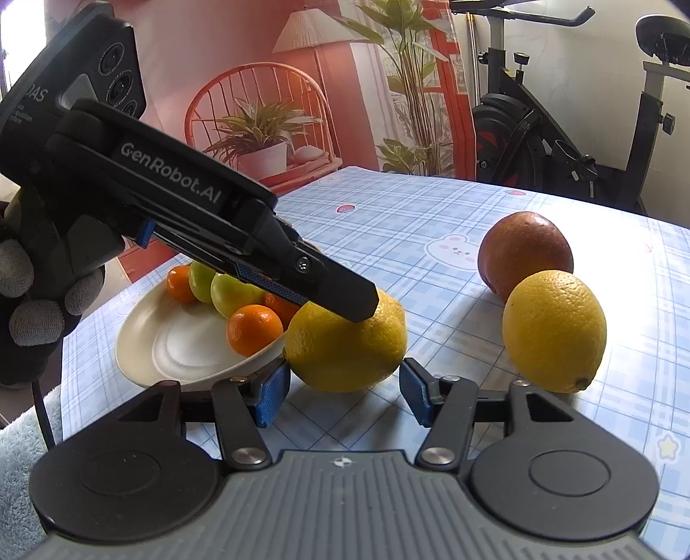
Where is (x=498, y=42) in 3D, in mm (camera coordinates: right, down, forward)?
(553, -838, 787)

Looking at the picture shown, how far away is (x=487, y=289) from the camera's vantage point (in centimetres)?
22.4

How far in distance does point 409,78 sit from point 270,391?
105.8 centimetres

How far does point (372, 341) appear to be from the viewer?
0.130 meters

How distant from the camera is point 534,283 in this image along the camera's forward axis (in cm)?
14.0

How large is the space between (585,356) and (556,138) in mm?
1008

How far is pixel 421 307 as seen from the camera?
8.94 inches

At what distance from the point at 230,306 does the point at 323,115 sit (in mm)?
811

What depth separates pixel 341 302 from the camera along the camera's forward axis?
0.134m

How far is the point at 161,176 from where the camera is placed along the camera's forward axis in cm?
8.2

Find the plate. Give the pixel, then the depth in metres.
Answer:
(173, 345), 0.250 metres

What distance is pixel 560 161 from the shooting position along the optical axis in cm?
63.1

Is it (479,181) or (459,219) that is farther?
(479,181)

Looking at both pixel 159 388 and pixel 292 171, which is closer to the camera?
pixel 159 388

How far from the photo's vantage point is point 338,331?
0.427 feet

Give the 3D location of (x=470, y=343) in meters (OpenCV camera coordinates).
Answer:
(0.081, 0.037, 0.187)

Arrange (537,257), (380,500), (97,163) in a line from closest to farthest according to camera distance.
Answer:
(380,500) < (97,163) < (537,257)

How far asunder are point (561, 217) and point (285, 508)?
36.4 cm
